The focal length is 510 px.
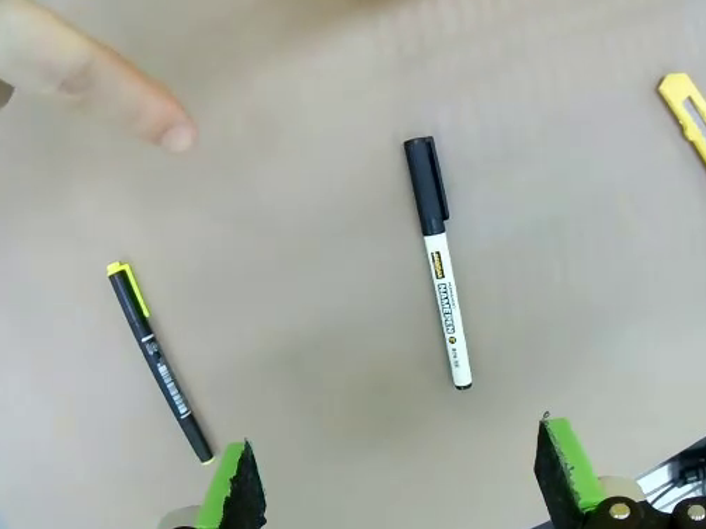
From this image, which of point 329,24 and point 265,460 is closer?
point 329,24

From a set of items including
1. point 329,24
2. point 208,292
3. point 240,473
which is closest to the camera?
point 240,473

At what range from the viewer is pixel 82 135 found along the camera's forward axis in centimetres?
27.3

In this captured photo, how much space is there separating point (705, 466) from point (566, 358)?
11.54 inches

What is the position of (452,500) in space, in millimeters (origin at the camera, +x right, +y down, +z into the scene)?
(62, 147, 289)

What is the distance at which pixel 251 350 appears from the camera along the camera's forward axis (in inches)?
11.17

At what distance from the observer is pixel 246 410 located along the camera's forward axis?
0.289 m

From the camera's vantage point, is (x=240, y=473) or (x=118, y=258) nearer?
(x=240, y=473)

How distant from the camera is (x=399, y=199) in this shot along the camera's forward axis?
0.873ft

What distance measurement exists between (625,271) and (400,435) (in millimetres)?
162

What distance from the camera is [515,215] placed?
263 millimetres

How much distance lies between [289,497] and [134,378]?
12.4cm

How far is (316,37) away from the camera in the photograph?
256 millimetres

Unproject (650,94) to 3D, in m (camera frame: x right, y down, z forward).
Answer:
(0.170, -0.100, 0.246)

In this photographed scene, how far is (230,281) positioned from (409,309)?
100mm

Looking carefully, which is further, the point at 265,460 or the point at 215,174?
the point at 265,460

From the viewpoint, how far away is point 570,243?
0.263m

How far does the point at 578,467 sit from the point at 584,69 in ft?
0.740

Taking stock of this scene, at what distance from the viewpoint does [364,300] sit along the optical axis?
0.902 ft

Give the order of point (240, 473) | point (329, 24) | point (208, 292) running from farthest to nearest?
point (208, 292), point (329, 24), point (240, 473)

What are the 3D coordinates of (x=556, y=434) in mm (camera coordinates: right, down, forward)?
(53, 44, 119)

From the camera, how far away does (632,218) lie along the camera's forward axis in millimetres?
258

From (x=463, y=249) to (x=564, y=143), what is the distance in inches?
3.20
